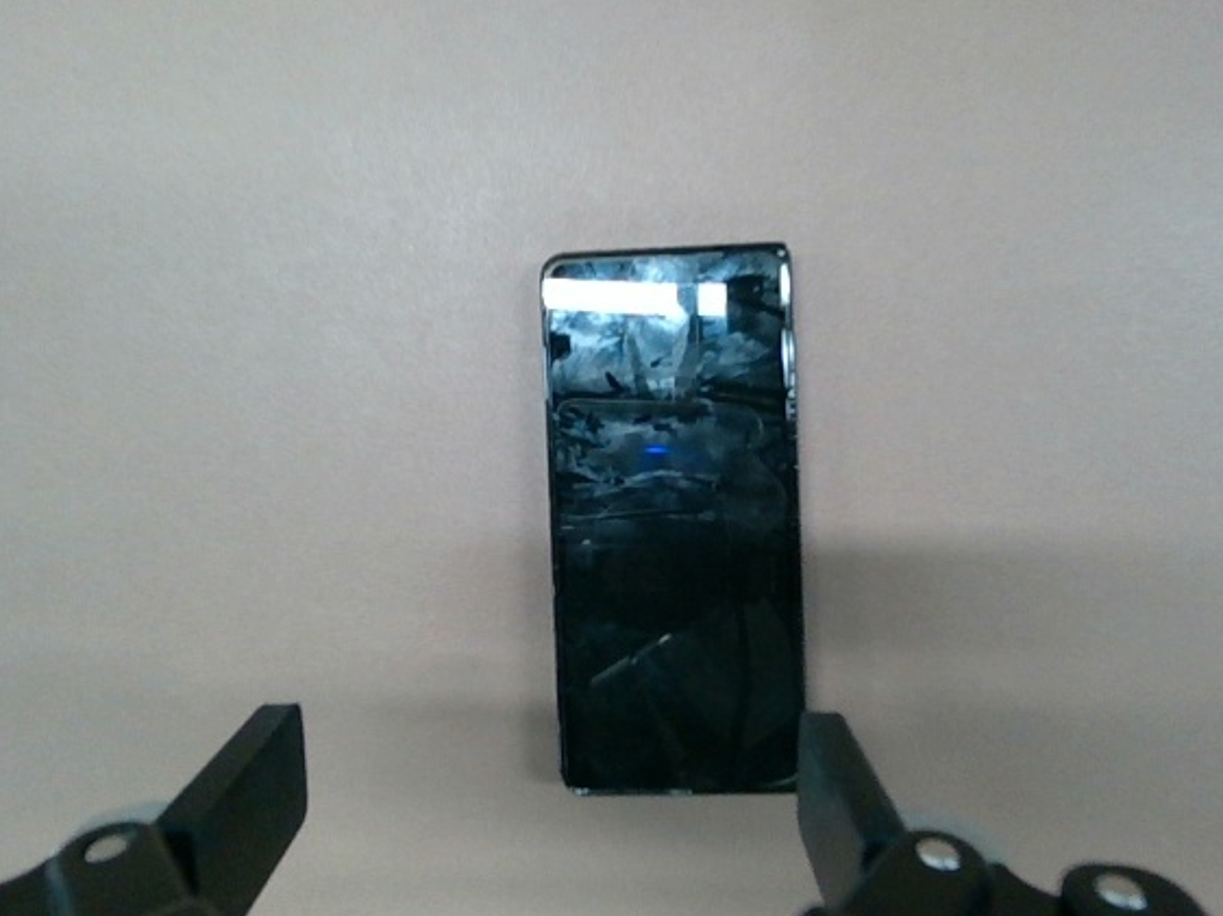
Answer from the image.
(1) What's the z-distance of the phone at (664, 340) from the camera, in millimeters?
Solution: Close to 230 mm.
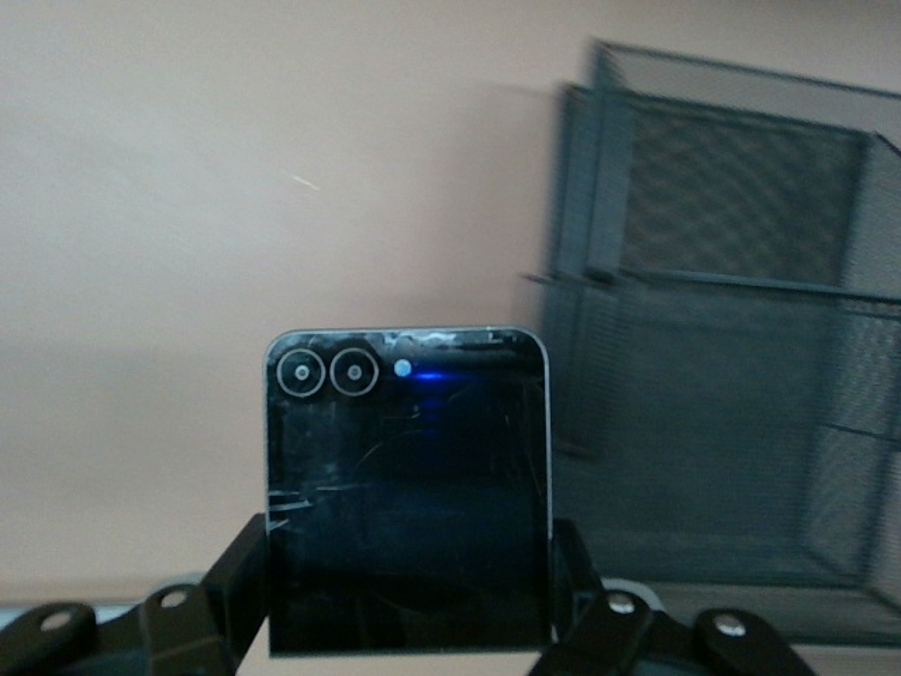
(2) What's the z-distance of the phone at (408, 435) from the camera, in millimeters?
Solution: Close to 138 mm.
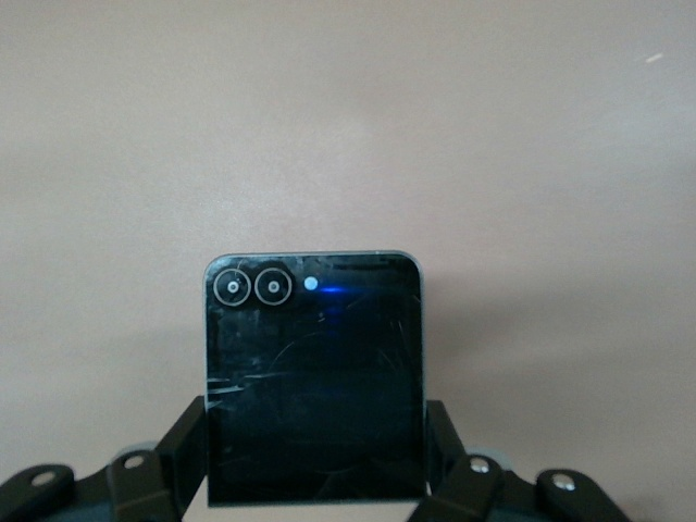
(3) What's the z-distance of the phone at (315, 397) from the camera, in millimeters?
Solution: Close to 136 mm.
